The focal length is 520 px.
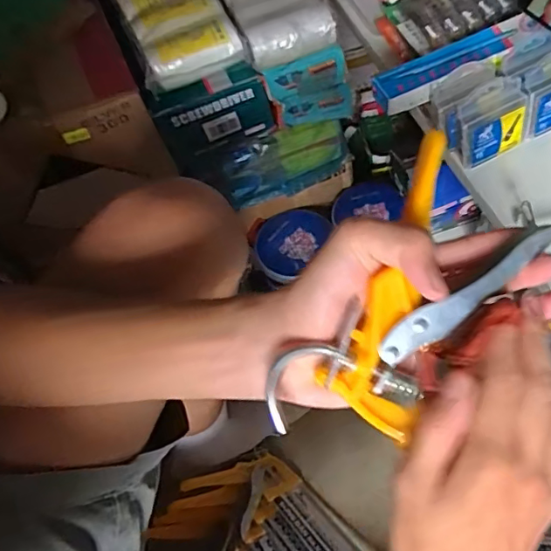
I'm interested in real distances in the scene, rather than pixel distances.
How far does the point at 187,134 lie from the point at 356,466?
19.26 inches

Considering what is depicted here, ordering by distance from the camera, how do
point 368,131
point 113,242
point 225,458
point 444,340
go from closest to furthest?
point 444,340
point 113,242
point 225,458
point 368,131

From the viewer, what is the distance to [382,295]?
25.9 centimetres

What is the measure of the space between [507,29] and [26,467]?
0.571m

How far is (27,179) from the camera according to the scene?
0.602 m

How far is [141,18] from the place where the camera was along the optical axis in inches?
23.26

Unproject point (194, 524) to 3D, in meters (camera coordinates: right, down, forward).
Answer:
(-0.092, 0.317, 0.680)

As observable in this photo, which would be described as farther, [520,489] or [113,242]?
[113,242]

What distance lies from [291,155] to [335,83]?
124 millimetres

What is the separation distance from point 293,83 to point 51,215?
299 mm

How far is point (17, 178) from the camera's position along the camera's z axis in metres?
0.599

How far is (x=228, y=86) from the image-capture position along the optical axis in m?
0.592

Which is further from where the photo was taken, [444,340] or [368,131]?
[368,131]

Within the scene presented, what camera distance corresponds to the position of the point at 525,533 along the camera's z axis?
228 mm

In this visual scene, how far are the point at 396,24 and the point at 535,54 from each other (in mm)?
163

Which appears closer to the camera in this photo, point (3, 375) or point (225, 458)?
point (3, 375)

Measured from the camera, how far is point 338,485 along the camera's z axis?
728 mm

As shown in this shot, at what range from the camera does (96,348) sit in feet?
1.019

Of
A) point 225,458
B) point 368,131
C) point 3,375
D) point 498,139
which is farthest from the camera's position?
point 368,131

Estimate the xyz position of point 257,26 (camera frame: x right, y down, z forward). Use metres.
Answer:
(-0.008, -0.249, 0.562)

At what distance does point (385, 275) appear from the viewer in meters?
0.258

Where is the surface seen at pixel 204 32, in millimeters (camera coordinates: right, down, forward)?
(-58, -238, 563)
